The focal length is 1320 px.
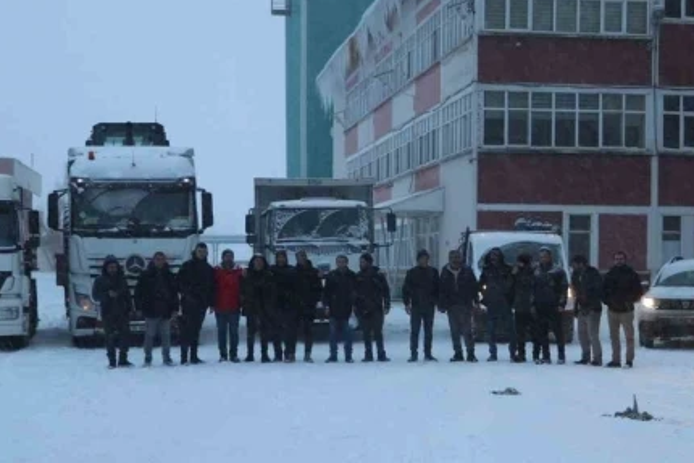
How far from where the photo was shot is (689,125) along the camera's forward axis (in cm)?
3753

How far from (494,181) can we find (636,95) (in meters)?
4.83

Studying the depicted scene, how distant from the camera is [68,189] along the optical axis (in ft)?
74.9

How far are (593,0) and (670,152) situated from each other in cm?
482

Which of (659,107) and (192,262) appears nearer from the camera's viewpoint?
(192,262)

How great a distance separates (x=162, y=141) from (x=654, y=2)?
54.1 ft

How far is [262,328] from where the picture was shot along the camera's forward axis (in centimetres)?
1987

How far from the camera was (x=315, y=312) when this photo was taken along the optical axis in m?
20.4

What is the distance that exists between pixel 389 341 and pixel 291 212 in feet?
10.5

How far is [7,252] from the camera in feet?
74.4

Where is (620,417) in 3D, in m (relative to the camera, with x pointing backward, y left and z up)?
(-12.81, -2.69, -1.82)

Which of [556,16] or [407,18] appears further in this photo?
[407,18]

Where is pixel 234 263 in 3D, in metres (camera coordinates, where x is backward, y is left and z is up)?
(-19.98, 1.69, -0.49)

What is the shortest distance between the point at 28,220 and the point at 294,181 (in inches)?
199

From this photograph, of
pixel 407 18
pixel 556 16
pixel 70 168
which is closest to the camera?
pixel 70 168

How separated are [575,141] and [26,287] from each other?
18.3m

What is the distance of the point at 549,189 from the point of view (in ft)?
121

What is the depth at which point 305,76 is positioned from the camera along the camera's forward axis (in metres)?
71.6

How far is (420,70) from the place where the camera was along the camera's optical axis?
148 ft

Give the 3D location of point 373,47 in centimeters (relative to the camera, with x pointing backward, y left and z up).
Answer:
(-5449, -110, 754)

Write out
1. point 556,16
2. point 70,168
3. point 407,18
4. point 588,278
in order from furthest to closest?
1. point 407,18
2. point 556,16
3. point 70,168
4. point 588,278

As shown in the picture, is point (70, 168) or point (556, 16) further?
point (556, 16)

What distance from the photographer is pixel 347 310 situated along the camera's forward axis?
19804mm
